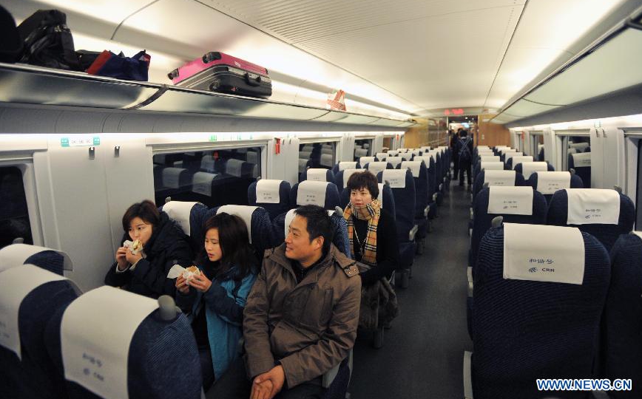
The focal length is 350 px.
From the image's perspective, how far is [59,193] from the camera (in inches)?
109

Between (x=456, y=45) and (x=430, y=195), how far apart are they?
10.9 ft

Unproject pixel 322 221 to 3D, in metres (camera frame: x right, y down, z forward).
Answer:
(0.01, 0.13, 2.15)

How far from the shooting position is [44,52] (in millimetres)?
1972

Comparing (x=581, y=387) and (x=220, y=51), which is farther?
(x=220, y=51)

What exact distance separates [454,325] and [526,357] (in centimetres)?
193

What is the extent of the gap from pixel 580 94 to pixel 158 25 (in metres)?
4.25

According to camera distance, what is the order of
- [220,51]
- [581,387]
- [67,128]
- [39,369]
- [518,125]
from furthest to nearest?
[518,125]
[220,51]
[67,128]
[581,387]
[39,369]

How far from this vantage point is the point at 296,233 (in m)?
2.05

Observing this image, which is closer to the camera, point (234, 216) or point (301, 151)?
point (234, 216)

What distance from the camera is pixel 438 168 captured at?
8.36m

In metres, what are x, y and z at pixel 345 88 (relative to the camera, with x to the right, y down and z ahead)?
(0.47, -2.16, 6.73)

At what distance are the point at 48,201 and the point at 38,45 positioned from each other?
1.29 meters

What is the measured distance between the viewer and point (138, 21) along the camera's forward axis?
102 inches

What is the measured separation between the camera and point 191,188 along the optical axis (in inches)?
208

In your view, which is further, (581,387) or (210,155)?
(210,155)

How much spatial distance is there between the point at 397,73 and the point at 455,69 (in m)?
0.92

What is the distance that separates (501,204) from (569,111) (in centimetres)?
343

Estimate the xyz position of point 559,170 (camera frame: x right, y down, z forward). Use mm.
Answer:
(4938, -605, 7214)

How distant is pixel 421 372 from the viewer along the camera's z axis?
2817mm

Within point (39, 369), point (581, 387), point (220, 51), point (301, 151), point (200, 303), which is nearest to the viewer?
point (39, 369)

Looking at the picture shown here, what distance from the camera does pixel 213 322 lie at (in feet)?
7.01

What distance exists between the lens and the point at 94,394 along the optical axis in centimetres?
102
